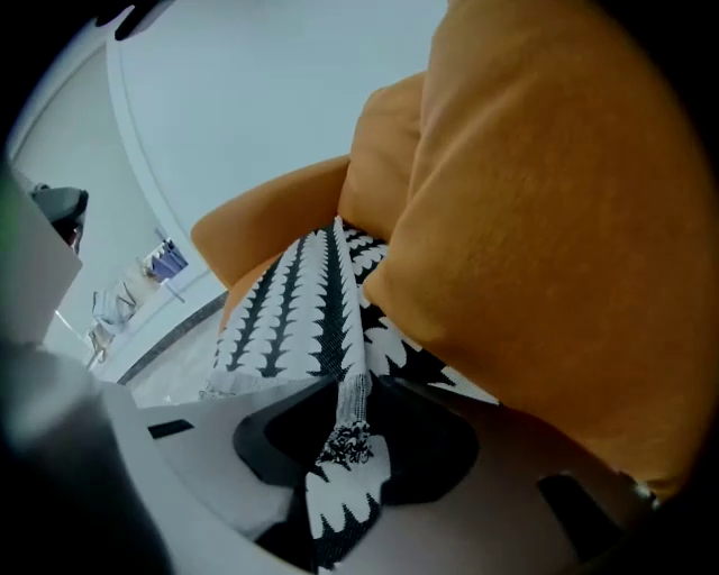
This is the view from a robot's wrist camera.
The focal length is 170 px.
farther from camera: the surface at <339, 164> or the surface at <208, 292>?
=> the surface at <208, 292>
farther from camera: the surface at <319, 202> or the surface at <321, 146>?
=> the surface at <321, 146>
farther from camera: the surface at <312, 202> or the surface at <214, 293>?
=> the surface at <214, 293>
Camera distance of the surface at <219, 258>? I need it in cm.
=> approx. 36.1 centimeters
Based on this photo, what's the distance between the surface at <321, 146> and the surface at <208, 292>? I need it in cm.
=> approx. 120.4 centimeters
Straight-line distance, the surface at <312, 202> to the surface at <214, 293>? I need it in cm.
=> approx. 108.4 centimeters
